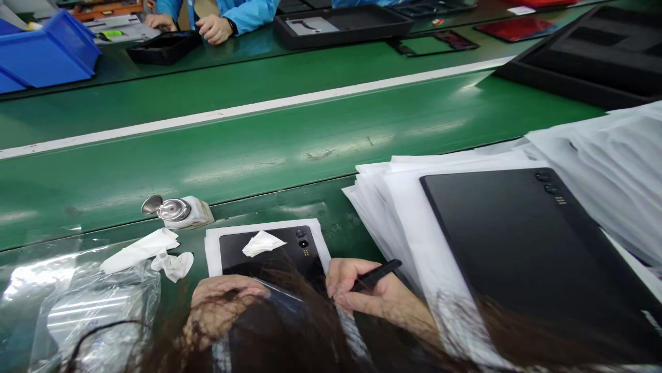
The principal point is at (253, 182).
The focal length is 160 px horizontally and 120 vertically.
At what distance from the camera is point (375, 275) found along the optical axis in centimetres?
18.8

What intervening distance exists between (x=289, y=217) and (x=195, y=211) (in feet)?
0.557

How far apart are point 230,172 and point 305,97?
35.5cm

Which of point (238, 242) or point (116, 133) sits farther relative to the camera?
point (116, 133)

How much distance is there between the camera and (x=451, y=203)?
0.194 metres

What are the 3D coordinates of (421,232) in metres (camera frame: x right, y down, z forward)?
(0.202, 0.080, 0.197)

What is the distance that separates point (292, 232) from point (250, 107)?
0.430 metres

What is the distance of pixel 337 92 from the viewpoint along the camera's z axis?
0.464 m

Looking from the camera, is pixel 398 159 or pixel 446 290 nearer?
pixel 446 290

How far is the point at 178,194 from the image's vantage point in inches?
13.38

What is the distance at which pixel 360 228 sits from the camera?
298 mm

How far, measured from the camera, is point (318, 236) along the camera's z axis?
0.281m

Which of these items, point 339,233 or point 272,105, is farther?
point 272,105

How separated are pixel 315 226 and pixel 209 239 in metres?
0.187

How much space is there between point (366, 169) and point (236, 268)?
12.03 inches

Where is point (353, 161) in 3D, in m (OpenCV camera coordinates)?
(0.216, -0.060, 0.355)

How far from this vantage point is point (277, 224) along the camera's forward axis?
0.950 feet

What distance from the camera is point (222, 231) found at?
288mm

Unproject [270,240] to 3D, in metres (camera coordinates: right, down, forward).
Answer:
(0.027, 0.127, 0.270)

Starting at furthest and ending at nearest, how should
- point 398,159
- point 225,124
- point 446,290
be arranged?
1. point 225,124
2. point 398,159
3. point 446,290

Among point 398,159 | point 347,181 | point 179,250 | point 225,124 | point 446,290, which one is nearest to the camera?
point 446,290

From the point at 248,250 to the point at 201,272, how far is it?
103 mm

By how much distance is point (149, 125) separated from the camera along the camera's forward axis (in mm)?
436
